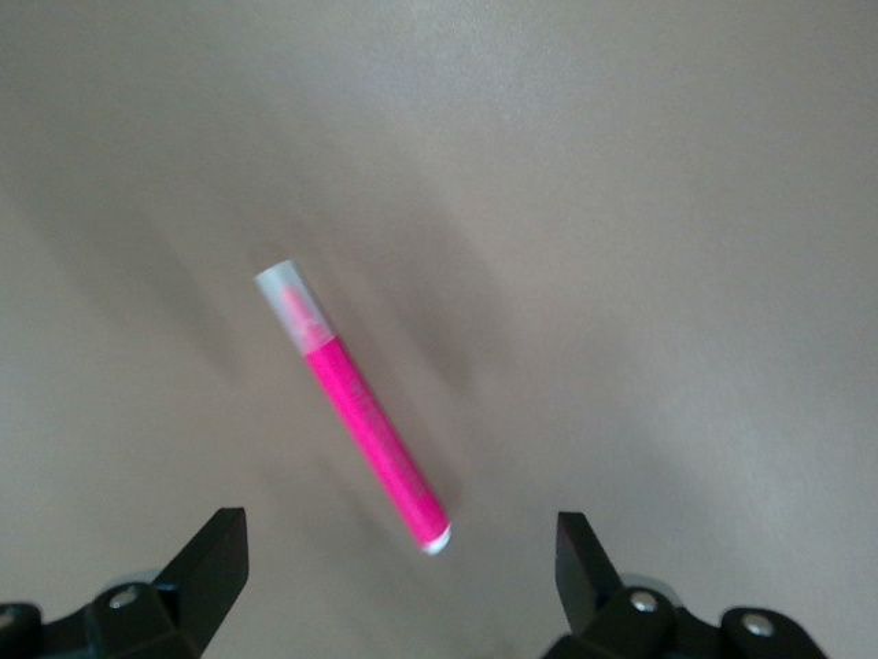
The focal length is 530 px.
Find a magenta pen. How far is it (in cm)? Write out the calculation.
Pixel: (284, 288)
Edge pixels: (271, 266), (443, 546)
Size in pixels = sqrt((443 - 271)^2 + (546 - 266)^2) = 329 px
Physical size ≈ 13.0 cm
Distance = focal length * physical size / size in pixels = 530 * 13.0 / 329 = 20.9 cm
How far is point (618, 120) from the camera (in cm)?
18.2
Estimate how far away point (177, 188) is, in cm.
20.1
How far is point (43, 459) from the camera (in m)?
0.233
